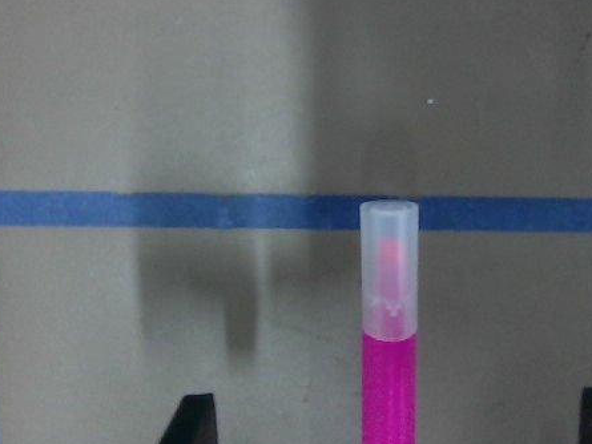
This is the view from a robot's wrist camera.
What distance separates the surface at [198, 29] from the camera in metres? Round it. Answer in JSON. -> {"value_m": 0.16}
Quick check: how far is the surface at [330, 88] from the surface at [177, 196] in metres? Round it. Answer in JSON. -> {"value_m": 0.05}
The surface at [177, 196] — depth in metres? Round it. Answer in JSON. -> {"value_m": 0.17}
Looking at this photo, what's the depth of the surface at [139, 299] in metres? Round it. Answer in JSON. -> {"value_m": 0.18}
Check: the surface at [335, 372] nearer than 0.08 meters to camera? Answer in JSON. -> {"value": false}
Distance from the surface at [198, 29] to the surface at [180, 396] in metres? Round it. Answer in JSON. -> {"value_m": 0.10}
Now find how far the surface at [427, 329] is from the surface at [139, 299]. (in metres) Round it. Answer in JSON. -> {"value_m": 0.08}
